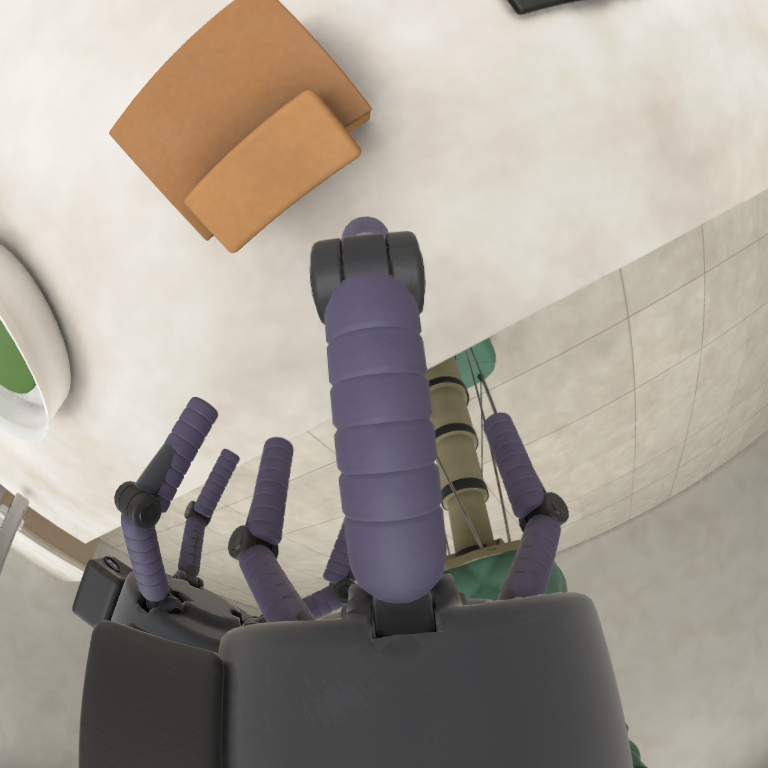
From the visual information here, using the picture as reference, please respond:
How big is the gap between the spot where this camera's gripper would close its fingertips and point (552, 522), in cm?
8.3

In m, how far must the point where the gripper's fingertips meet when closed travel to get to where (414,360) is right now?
0.090

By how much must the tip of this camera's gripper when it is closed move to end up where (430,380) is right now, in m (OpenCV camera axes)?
(0.149, -0.011, 0.954)

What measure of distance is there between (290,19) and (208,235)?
0.503 ft

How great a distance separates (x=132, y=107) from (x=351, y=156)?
0.160m

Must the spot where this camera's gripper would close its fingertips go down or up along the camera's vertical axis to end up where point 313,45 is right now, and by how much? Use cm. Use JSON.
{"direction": "up", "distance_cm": 19.2}

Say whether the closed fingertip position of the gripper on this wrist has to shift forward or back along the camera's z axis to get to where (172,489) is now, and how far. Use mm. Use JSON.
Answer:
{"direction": "back", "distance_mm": 25}

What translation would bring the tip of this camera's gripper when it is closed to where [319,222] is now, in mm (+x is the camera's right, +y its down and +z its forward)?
(-60, -151, 159)

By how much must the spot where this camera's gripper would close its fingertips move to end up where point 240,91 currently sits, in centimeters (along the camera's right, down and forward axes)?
(-8.4, -17.3, 0.4)

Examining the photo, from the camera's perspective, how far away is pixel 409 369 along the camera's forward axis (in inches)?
1.69

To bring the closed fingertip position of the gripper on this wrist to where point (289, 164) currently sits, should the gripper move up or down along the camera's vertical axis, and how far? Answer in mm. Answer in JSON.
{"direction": "up", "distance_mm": 119}

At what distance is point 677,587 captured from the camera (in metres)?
2.356

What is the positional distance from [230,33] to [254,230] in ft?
0.440

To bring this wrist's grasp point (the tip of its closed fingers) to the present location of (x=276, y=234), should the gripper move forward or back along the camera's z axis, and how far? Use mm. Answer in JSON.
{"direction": "forward", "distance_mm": 163}

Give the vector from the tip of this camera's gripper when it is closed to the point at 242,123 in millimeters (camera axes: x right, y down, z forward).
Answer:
(-84, -157, 19)

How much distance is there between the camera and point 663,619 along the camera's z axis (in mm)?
2233

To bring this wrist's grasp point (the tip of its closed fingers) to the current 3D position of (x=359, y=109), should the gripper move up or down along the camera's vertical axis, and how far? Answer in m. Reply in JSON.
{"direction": "up", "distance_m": 0.159}

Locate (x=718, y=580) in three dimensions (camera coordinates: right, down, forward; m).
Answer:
(3.755, 2.206, 2.039)

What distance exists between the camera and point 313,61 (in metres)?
0.130

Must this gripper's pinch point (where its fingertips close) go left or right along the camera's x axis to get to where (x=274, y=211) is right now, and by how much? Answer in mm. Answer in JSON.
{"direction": "left", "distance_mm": 62}
